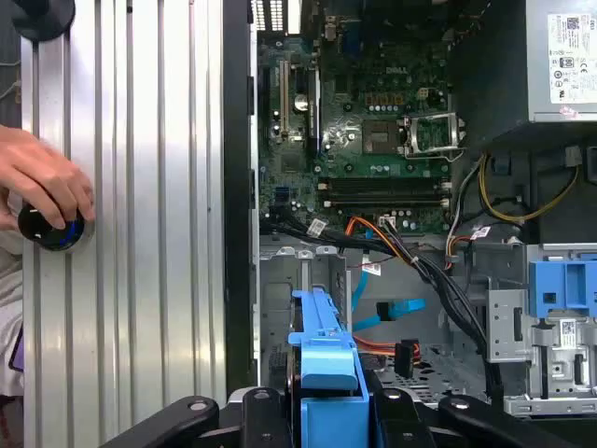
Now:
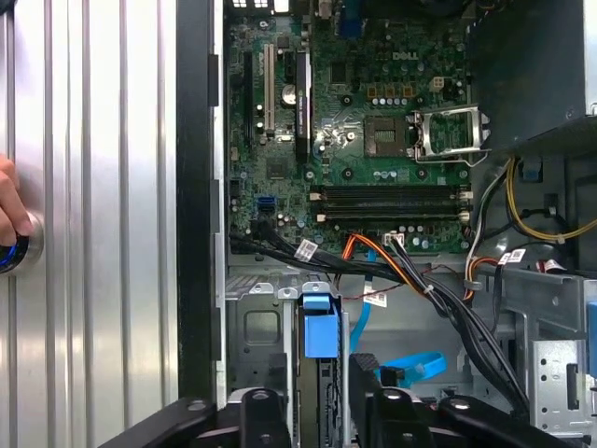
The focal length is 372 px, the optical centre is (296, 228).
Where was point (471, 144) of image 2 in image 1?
[450, 143]
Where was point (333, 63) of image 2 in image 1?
[336, 76]
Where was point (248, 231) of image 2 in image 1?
[267, 215]
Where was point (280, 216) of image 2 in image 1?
[293, 202]
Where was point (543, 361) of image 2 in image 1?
[496, 305]
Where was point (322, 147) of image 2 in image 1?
[327, 146]
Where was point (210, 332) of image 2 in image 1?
[249, 282]
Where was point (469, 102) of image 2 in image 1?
[449, 108]
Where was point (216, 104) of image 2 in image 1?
[252, 113]
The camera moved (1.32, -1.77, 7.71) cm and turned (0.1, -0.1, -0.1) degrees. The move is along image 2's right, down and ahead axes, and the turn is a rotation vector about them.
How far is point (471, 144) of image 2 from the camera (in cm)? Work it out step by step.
In image 1: (450, 143)
Lens distortion: small
Without the rotation = (450, 143) rotated by (-0.1, 0.1, 0.1) degrees = (451, 144)
Disparity in x = 451 - 471 = -20 px
Pixels from centre = 451 - 296 = 155 px
Depth = (focal length · move right - pixels from centre · move ahead) / disparity = (372 · 1.32 - 155 · 7.71) / (-20) = (491.04 - 1195.05) / (-20) = -704.01 / (-20) = 35.2 cm
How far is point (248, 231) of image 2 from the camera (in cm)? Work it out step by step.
In image 1: (267, 215)
Lens distortion: small
Without the rotation = (267, 215) rotated by (-0.1, 0.1, 0.1) degrees = (268, 216)
Disparity in x = 268 - 248 = 20 px
Pixels from centre = 268 - 296 = -28 px
Depth = (focal length · move right - pixels from centre · move ahead) / disparity = (372 · 1.32 - (-28) · 7.71) / 20 = (491.04 - (-215.88)) / 20 = 706.92 / 20 = 35.3 cm
